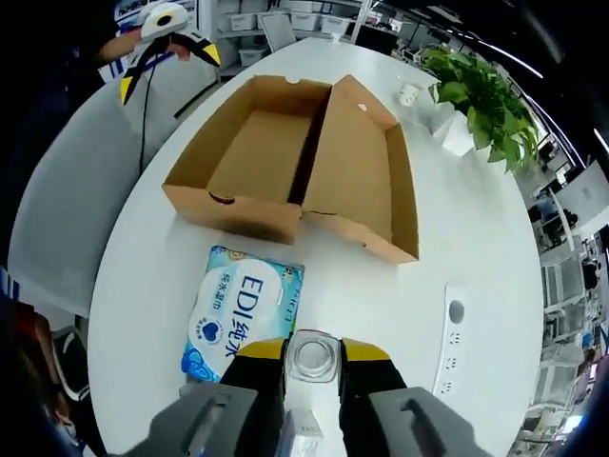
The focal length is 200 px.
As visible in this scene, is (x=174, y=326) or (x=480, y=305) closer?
(x=174, y=326)

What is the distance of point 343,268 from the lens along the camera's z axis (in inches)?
10.04

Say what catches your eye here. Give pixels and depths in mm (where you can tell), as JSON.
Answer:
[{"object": "clear bottle", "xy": [313, 359]}, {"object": "box", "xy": [257, 152], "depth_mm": 298}, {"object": "socket plate", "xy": [455, 314], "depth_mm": 257}]

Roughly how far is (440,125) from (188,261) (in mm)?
632

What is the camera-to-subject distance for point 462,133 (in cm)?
35.1

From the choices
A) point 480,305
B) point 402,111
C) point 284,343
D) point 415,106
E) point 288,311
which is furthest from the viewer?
point 415,106

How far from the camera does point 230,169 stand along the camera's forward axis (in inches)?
10.95

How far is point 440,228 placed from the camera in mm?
310

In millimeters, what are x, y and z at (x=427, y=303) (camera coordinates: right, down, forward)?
(170, 87, 256)

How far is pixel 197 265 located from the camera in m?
0.224

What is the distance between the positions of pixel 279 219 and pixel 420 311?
230 millimetres

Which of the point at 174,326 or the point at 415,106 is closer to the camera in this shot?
the point at 174,326

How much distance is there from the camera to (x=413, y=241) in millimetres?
245

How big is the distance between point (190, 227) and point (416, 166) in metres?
0.428

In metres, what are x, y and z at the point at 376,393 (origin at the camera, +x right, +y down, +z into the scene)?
(0.021, 0.050, 0.052)

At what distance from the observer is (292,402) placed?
184 millimetres

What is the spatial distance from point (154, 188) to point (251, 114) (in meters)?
0.237

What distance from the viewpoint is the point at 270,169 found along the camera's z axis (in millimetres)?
289
